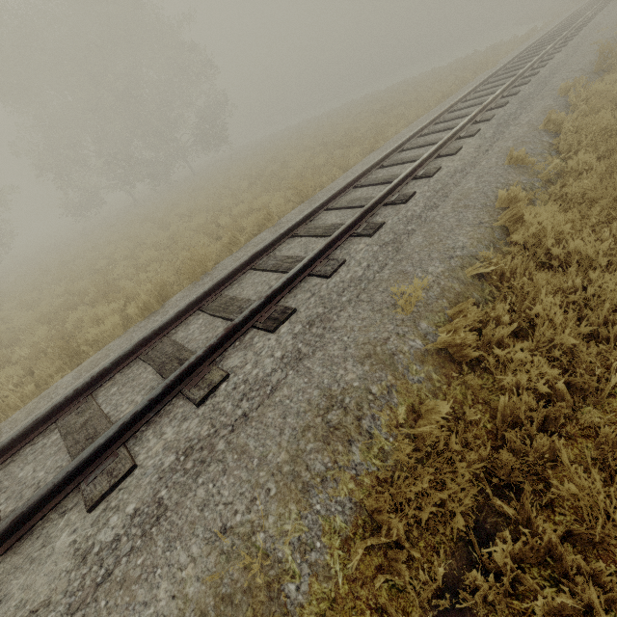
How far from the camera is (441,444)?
95.1 inches

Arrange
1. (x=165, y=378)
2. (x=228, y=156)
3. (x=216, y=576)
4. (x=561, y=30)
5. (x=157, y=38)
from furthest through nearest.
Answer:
(x=228, y=156), (x=157, y=38), (x=561, y=30), (x=165, y=378), (x=216, y=576)

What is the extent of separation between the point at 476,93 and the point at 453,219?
10590mm

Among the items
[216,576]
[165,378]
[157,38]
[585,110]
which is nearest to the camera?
[216,576]

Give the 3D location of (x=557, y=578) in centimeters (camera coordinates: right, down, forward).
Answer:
(156, 169, 193)

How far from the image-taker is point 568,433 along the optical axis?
2.53 metres

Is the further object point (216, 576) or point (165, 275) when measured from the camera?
point (165, 275)

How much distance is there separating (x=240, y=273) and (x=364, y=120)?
17192 mm

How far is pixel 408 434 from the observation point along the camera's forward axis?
280 cm

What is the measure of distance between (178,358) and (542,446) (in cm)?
402

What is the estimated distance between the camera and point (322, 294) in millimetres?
4305

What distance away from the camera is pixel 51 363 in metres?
6.45

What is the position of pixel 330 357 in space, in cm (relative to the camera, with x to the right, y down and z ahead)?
(24, 55, 348)

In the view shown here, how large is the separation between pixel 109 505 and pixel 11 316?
12519 mm

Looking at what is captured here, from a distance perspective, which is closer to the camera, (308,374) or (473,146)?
(308,374)

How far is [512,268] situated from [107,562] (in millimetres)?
5005

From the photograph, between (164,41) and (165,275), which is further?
(164,41)

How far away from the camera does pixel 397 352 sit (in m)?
3.25

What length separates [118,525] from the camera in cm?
263

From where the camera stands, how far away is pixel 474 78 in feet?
53.8

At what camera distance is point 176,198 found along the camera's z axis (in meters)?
23.0

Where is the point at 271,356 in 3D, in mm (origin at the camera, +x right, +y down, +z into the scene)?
(-441, 566, 3662)

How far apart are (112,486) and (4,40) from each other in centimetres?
3231
